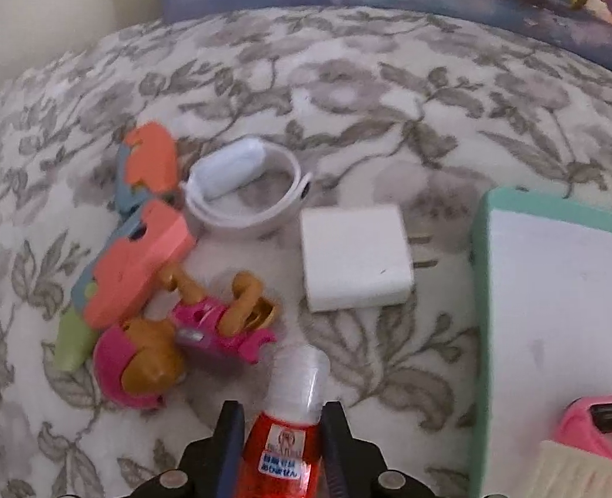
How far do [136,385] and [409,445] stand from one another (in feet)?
0.362

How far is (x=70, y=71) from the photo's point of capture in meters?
0.353

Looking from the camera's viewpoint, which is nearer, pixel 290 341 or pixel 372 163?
pixel 290 341

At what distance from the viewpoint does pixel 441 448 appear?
121 mm

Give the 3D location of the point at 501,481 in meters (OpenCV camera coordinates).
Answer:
(0.083, 0.089, 0.108)

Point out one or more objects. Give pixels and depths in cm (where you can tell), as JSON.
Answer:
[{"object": "blanket", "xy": [389, 97], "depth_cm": 22.4}, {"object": "red bottle", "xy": [280, 481], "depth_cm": 9.3}, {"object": "white band", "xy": [248, 188]}, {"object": "coral-and-blue toy", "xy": [137, 249], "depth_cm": 16.0}, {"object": "white charger", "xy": [357, 258], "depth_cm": 13.8}, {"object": "doll", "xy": [178, 352], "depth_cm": 13.0}]

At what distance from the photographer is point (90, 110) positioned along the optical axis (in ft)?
0.919

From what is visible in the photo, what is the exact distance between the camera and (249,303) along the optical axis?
0.443 ft

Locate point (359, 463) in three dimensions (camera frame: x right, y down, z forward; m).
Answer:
(0.015, 0.053, 0.079)

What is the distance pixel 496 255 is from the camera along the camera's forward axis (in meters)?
0.157

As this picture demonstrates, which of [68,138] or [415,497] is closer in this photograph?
[415,497]

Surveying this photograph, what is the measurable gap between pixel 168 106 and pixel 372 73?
0.503 feet

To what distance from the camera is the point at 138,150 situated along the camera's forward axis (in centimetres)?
20.1

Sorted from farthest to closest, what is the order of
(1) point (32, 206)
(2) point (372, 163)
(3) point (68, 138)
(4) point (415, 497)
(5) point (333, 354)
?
(3) point (68, 138) → (1) point (32, 206) → (2) point (372, 163) → (5) point (333, 354) → (4) point (415, 497)

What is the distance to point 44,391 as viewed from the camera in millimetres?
148

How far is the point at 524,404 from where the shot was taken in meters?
0.122

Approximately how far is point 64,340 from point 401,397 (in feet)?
0.539

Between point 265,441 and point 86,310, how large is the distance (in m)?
0.111
